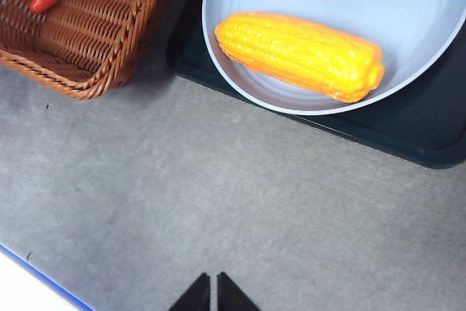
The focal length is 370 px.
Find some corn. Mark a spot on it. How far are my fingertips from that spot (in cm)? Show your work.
Where the fingertips would meet: at (214, 283), depth ≈ 12.3 cm
Corn: at (313, 56), depth ≈ 25.7 cm
Ahead = object depth − fingertip depth = 25.7 − 12.3 = 13.4 cm
Right of the fingertips ≈ 7.0 cm
Down from the fingertips ≈ -12.6 cm
Straight-line distance = √(ahead² + right² + down²) = √(13.4² + 7.0² + (-12.6)²) = 19.7 cm
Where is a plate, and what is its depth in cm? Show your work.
Location: (414, 30)
Edge pixels: (211, 57), (438, 57)
Size in the image = 438 − 211 = 227 px
True size ≈ 16.4 cm
Distance = focal length × true size / size in the image = 370 × 16.4 / 227 = 26.7 cm
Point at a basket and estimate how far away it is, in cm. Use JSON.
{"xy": [81, 48], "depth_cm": 37.7}
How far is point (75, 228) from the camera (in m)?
0.360
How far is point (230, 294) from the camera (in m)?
0.102
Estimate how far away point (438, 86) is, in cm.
26.8
